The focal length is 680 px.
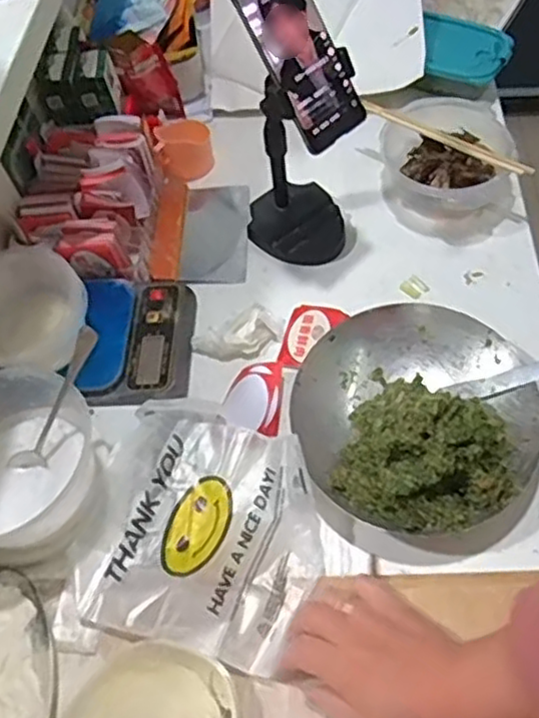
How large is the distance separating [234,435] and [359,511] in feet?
0.477

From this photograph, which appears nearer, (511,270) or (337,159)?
(511,270)

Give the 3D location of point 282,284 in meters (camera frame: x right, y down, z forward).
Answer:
(0.015, -0.085, 0.764)

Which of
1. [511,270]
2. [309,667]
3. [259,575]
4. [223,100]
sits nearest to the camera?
[309,667]

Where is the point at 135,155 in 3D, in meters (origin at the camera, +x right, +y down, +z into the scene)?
(-0.157, -0.242, 0.799)

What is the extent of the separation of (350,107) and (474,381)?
0.284 m

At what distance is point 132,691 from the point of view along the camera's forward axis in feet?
1.745

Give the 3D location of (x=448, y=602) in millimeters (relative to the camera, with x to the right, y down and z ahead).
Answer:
(143, 191, 560)

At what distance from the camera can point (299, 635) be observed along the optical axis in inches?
20.64

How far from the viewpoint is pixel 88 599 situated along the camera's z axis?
586mm

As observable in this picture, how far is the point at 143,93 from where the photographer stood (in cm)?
88.1

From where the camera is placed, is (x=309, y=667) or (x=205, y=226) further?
(x=205, y=226)

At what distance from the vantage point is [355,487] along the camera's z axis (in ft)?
1.946

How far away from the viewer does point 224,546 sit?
2.017ft

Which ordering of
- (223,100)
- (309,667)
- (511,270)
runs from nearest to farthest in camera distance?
(309,667)
(511,270)
(223,100)

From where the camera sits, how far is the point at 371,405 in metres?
0.640

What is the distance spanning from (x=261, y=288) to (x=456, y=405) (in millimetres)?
260

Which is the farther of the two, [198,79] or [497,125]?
[198,79]

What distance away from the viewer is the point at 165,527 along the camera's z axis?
62.6cm

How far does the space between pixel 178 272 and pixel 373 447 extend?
12.45 inches

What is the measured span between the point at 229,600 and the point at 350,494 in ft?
0.419

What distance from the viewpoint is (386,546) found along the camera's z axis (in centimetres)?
61.7

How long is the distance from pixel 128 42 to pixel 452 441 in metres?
0.613
